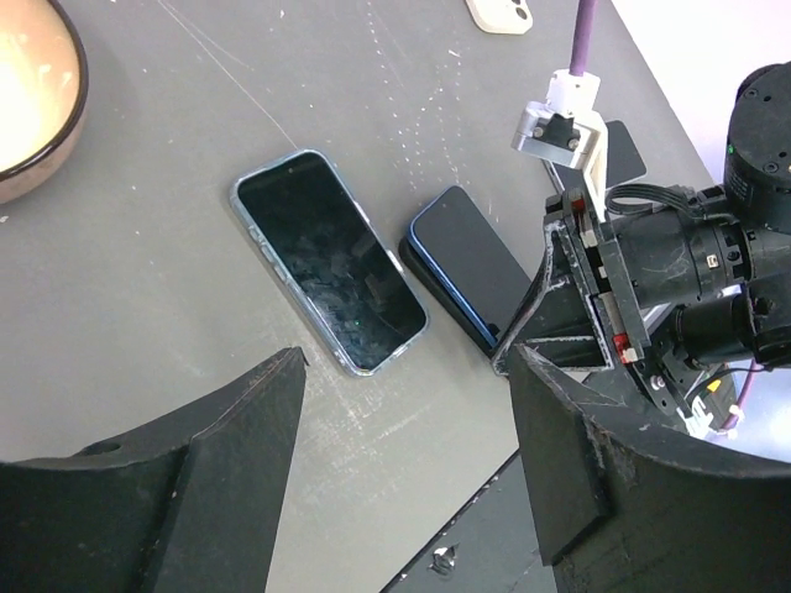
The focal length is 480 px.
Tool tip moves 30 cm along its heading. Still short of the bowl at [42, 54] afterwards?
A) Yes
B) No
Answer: B) No
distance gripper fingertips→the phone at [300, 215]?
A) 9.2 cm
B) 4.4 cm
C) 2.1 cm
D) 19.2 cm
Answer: D) 19.2 cm
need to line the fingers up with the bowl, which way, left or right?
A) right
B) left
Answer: B) left
